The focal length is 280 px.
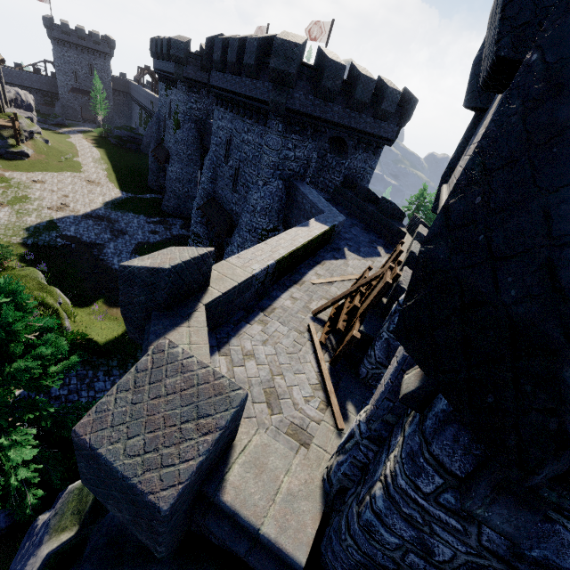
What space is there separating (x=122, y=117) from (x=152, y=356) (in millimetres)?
88425

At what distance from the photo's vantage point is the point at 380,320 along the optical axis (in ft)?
23.6

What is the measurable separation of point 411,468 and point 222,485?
2267mm

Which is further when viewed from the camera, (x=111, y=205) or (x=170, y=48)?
(x=111, y=205)

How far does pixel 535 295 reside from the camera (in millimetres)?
972

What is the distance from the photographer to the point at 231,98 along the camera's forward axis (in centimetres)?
1972

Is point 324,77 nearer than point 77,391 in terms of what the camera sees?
No

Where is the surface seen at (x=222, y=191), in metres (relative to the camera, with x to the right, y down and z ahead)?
(-5.11, -7.58, 23.20)

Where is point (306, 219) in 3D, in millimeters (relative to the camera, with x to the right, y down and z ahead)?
(1261, -3783, 16469)

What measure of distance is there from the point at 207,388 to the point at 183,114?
35250 mm

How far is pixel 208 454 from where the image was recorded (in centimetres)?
295

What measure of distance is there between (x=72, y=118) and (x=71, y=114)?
2.25 feet

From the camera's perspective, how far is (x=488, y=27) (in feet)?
10.2

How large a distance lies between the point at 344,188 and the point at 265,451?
2012 centimetres

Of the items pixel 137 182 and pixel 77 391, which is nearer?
pixel 77 391

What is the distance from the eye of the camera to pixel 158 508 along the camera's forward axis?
2.63 m

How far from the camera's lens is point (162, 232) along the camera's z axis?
30.6 m

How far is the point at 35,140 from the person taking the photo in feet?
127

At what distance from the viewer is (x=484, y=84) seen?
3207 millimetres

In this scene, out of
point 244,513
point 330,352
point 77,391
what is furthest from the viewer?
point 77,391

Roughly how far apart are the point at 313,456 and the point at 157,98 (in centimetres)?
5833

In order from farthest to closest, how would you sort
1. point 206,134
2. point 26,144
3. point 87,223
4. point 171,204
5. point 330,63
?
point 26,144, point 171,204, point 206,134, point 87,223, point 330,63

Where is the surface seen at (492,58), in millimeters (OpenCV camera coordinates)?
(1787, -1948, 2449)
